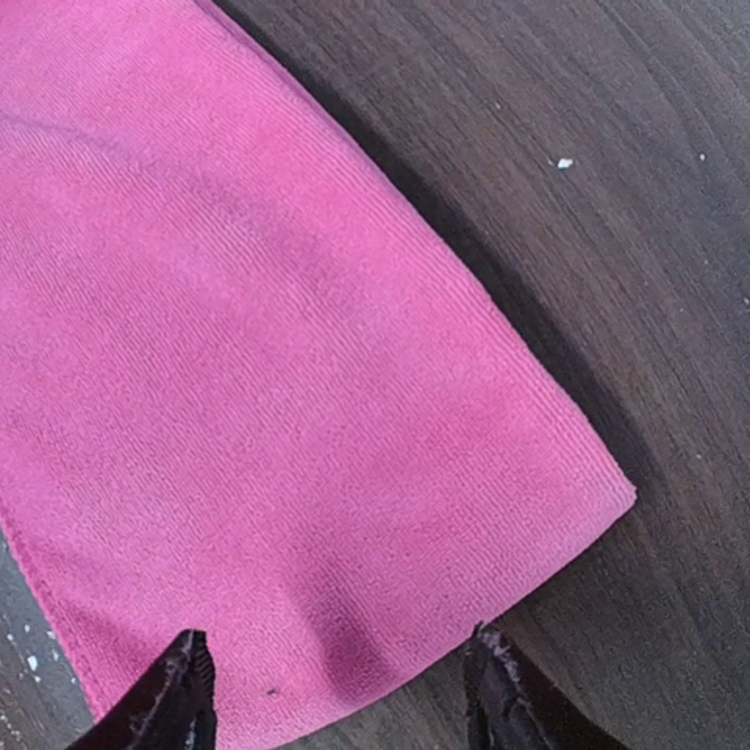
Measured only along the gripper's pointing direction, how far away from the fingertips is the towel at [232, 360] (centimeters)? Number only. 5.4
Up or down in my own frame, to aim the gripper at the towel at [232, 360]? up
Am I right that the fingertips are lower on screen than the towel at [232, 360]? yes
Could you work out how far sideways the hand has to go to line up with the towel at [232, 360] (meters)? left by 0.026
